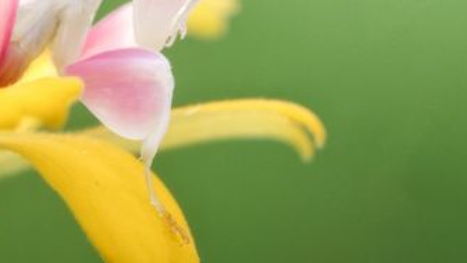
[request] How far off is pixel column 152, row 118 from whoever took this picture (centimeters)?
[reply] 7.8
[request] How far off is the yellow petal at column 239, row 125 from whoever took this picture (centimeters)?
[reply] 9.5
[request] How far off is pixel column 157, row 105 from whoever took this picture (centimeters)?
[reply] 7.8
[request] How far off is pixel column 115, row 188 from whoever took this picture (centimeters)?
[reply] 7.5
[request] How far off is pixel column 65, row 152 from whoever took this picture (centimeters)?
[reply] 7.5
